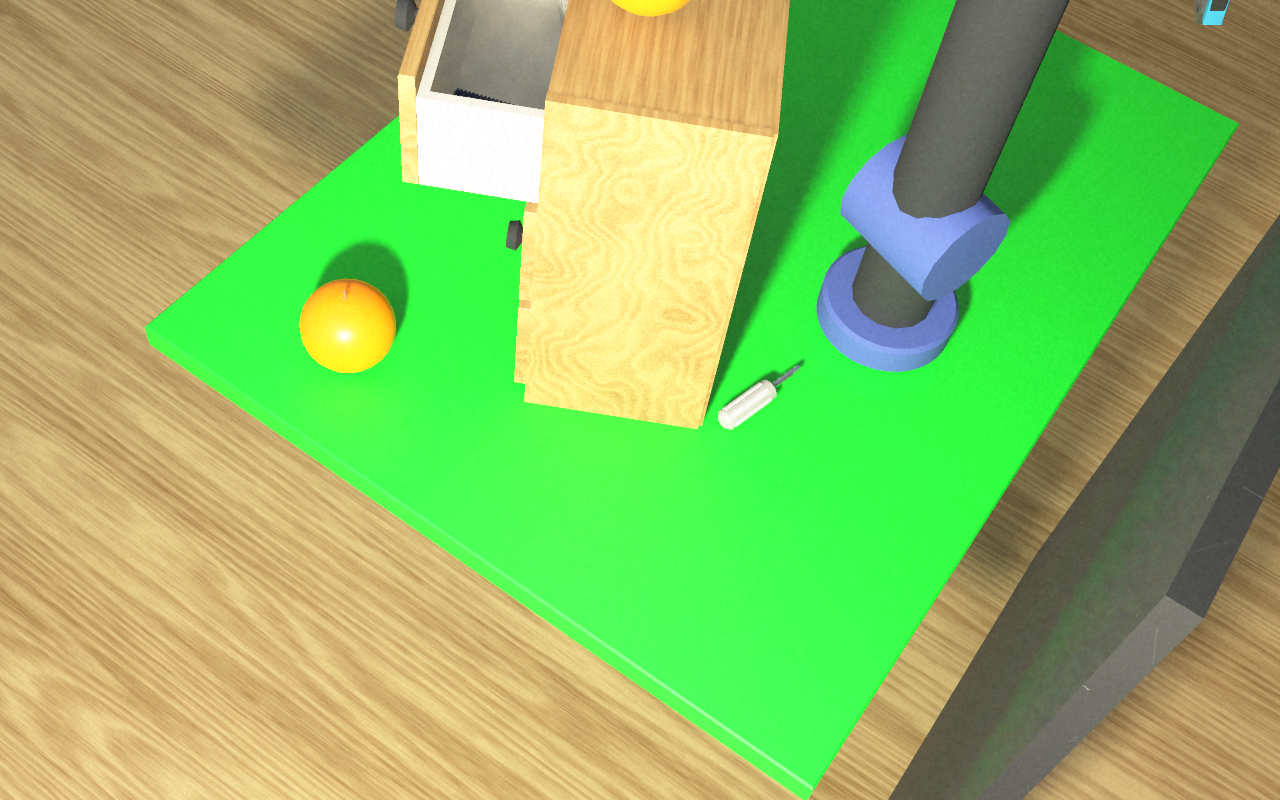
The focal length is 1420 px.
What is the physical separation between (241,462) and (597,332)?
4.100 feet

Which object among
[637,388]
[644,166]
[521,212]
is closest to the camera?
[644,166]

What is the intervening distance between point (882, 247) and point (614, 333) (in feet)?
0.822

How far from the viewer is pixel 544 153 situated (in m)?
1.001

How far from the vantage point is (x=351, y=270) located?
1.322 meters

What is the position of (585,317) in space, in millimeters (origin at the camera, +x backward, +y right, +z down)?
(-1150, -44, -67)

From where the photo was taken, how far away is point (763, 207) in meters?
1.421

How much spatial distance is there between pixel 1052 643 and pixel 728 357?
1.300 ft

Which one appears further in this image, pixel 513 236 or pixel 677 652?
pixel 513 236

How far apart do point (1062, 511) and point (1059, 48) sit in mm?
985

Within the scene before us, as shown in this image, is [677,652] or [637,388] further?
[637,388]

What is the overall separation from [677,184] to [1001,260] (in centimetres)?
52.5

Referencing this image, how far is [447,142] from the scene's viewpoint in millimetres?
1024

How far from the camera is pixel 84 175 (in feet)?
8.350

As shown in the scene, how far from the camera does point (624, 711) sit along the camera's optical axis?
6.847 feet

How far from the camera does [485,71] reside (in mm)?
1134

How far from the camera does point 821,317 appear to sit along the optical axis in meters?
1.333

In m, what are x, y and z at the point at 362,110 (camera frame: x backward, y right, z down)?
(-2.707, -0.529, -0.552)

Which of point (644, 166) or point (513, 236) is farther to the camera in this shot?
point (513, 236)

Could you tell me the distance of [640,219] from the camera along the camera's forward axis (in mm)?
1046

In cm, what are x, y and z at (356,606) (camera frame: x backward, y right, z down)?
(-213.5, -42.6, 31.1)

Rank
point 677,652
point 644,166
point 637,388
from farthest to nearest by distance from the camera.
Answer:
point 637,388, point 677,652, point 644,166

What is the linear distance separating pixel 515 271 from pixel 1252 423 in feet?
2.452
